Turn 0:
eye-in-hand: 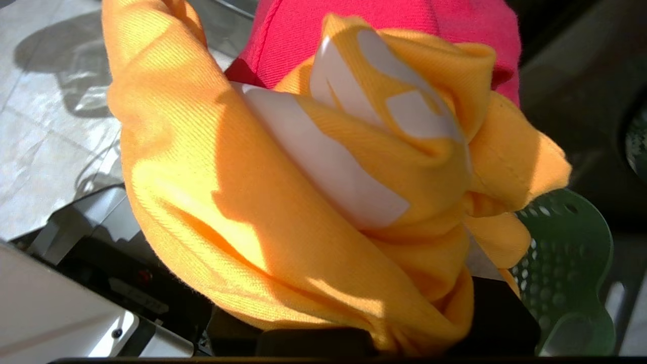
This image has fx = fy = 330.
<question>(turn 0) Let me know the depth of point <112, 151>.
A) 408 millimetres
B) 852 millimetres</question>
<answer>B</answer>
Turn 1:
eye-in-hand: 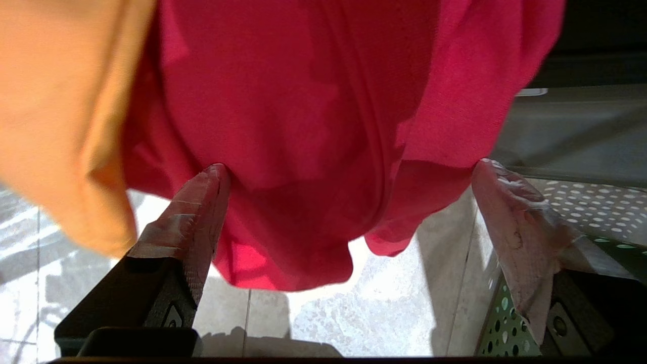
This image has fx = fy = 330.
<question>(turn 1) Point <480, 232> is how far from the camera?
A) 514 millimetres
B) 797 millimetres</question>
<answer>A</answer>
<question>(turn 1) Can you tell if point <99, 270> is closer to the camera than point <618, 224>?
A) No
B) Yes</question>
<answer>A</answer>
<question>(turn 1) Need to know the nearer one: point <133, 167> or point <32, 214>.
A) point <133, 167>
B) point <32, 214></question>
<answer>A</answer>
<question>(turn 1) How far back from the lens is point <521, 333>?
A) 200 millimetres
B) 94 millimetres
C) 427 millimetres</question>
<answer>C</answer>
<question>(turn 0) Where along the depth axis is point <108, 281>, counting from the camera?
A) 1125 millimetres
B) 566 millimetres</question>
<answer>B</answer>
